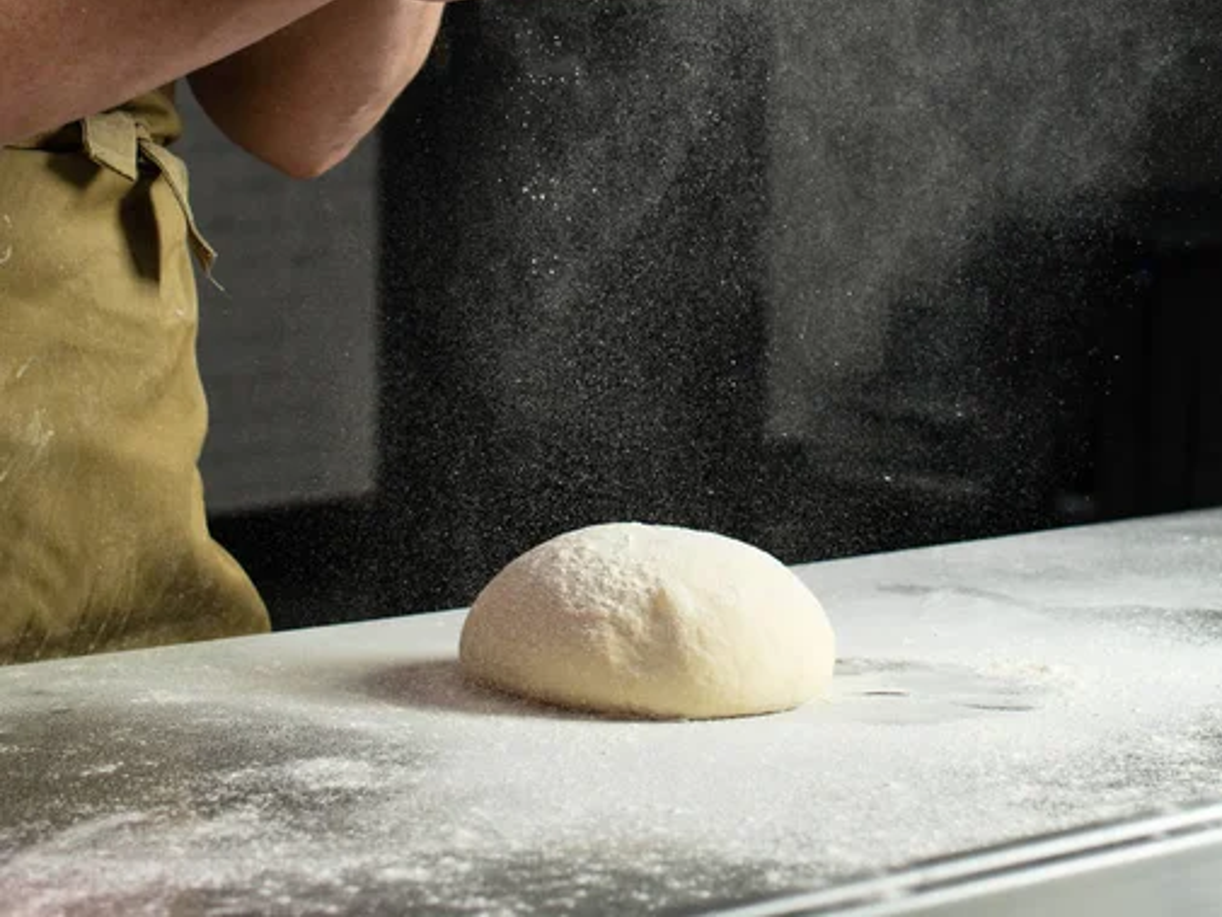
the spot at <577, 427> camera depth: 2.32 metres
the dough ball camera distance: 1.55 metres
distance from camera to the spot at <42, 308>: 1.71 metres
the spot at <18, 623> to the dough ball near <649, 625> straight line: 0.36 metres
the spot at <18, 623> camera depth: 1.72 metres
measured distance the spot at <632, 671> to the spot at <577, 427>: 0.79 metres
